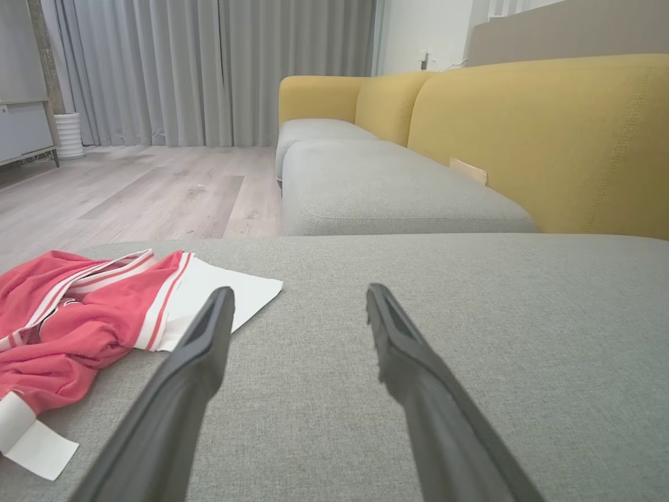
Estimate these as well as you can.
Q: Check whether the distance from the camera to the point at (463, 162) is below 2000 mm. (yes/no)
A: yes
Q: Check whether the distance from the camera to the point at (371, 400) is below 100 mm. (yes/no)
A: no
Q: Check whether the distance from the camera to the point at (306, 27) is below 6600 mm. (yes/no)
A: yes
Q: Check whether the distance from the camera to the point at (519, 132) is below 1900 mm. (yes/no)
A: yes
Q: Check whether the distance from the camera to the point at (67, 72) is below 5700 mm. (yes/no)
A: yes
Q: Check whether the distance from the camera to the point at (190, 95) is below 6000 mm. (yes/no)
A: yes
